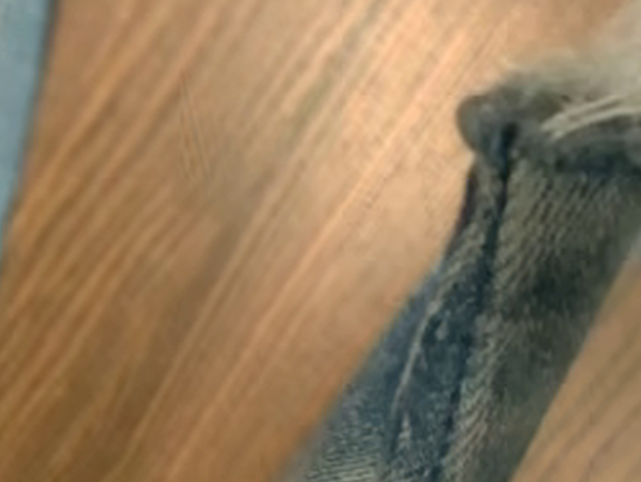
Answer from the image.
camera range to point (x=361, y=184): 29.5 cm.
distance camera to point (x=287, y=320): 31.2 cm.
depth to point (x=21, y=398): 35.1 cm.
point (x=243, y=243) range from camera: 31.1 cm.
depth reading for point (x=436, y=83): 28.2 cm.
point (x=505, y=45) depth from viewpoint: 27.3 cm.
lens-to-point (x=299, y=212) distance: 30.3 cm.
